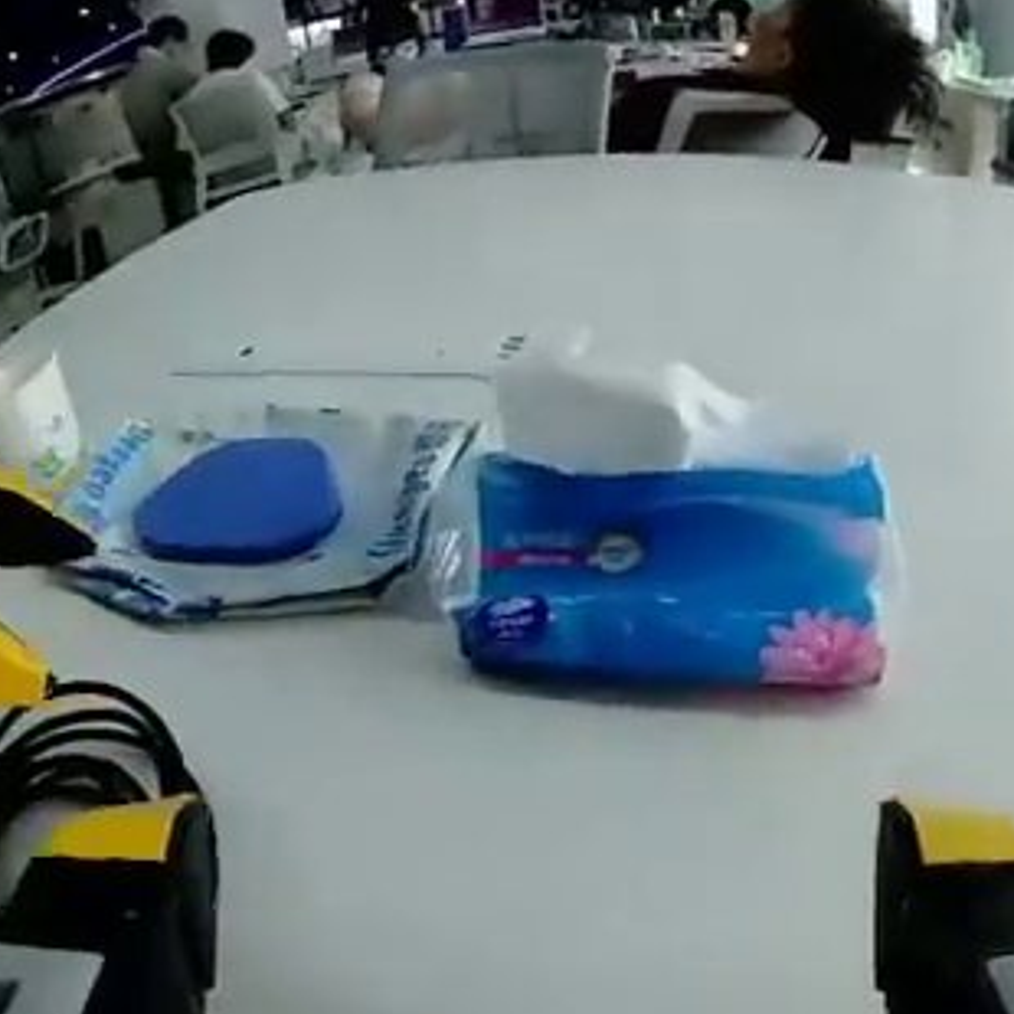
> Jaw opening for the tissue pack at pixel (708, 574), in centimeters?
About 6 cm.
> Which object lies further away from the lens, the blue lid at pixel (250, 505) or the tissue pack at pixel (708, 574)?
Looks like the blue lid.
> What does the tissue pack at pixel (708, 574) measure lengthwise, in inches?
Around 5 in, longest side.
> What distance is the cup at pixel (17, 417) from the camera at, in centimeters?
About 29 cm.
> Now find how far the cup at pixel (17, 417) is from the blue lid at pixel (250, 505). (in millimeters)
Close to 150 mm.
